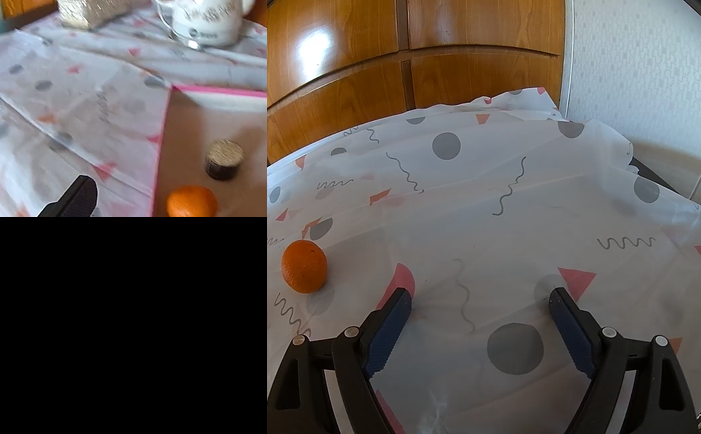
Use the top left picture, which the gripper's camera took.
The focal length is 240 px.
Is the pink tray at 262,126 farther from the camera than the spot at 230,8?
no

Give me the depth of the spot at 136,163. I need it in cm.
about 24.9 cm

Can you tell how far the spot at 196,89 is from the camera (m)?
about 0.305 m

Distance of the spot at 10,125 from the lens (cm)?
about 30.4 cm

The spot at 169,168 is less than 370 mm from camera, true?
yes

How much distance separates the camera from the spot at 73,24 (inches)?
about 22.2 in

